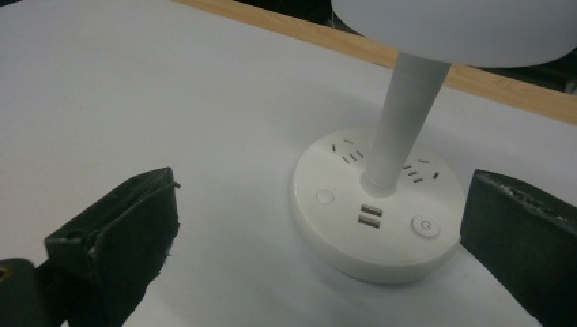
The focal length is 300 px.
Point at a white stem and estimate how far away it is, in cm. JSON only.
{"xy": [419, 72], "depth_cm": 13.3}
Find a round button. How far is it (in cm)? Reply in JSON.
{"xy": [425, 226], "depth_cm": 18.0}
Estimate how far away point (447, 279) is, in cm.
19.0
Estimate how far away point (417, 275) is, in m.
0.172
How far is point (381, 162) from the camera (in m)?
0.178
